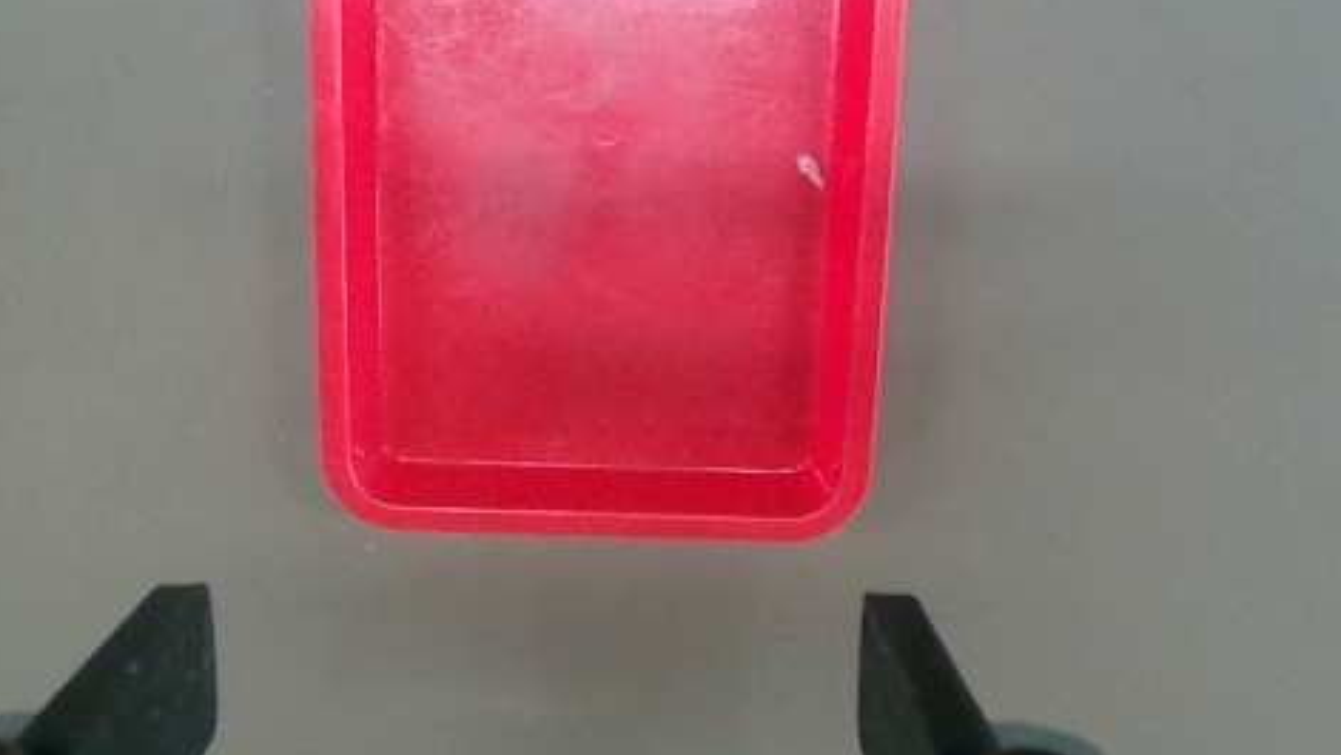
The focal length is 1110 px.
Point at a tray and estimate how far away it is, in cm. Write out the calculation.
Location: (605, 41)
Endpoints: (315, 170), (893, 185)
Size in the image = sqrt((893 - 315)^2 + (185 - 170)^2) = 578 px
Actual size: about 26.3 cm
Distance = focal length * actual size / size in the image = 1110 * 26.3 / 578 = 50.5 cm
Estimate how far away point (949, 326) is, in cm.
54.2
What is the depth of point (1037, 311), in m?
0.540
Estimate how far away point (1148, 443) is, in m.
0.551
